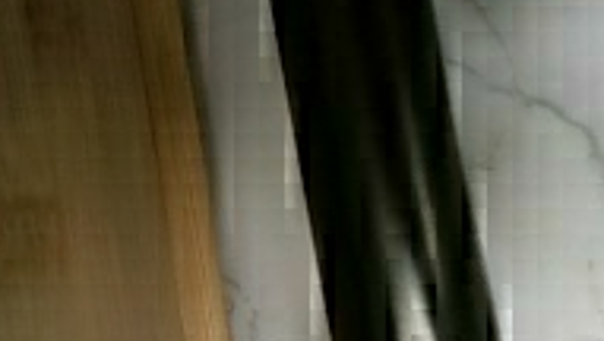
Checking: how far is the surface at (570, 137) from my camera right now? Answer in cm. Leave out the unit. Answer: 20.8
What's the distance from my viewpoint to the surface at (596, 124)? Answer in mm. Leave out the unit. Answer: 207
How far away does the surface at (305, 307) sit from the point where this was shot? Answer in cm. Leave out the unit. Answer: 21.9
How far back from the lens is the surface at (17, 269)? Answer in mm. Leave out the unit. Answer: 128
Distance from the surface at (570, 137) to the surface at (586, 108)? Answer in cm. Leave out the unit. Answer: 0.7
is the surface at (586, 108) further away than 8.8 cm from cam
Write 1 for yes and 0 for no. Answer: 1
